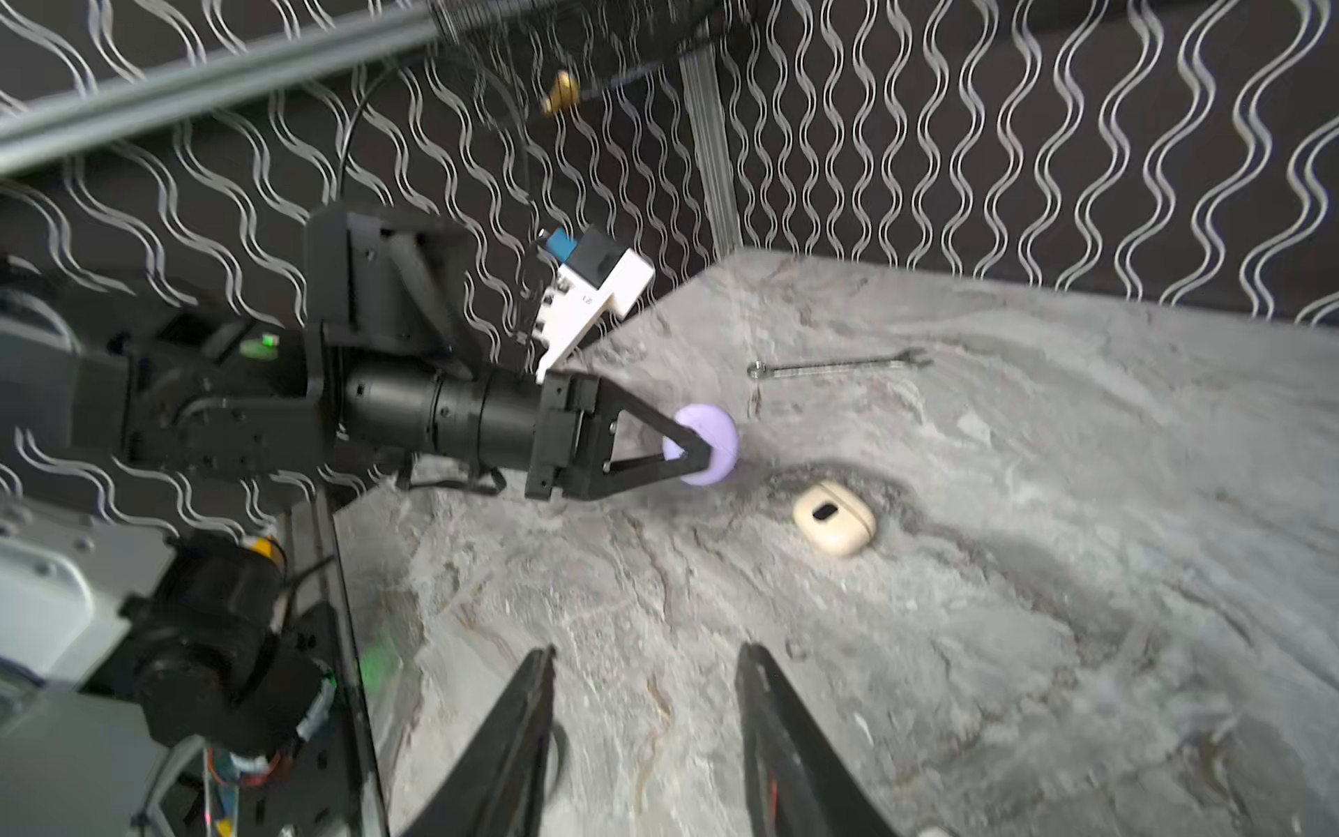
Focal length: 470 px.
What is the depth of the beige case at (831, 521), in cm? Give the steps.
Real size ~ 4.4 cm
Edge pixels: (812, 542), (855, 496)
Size in pixels = sqrt((855 - 812)**2 + (542 - 496)**2) = 63 px
Distance from the camera = focal length * real size / size in pixels = 470 * 4.4 / 63 = 32.8 cm
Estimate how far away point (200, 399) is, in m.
0.21
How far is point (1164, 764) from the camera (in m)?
0.21
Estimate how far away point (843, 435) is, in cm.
41.9
